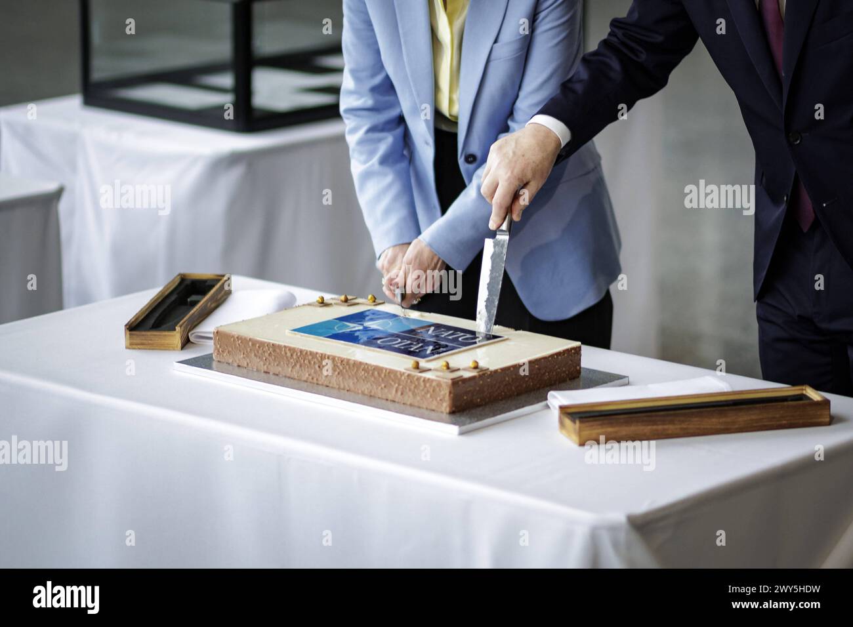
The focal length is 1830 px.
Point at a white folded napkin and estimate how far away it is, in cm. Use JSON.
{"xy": [638, 391], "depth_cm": 253.5}
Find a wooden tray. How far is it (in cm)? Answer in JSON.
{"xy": [694, 414], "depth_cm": 246.2}
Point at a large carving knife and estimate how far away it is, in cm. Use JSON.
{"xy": [492, 277], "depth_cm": 268.0}
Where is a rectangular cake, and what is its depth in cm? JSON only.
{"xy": [397, 353], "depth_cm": 259.0}
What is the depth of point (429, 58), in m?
3.067
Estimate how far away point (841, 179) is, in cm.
264.7
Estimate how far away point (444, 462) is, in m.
2.375
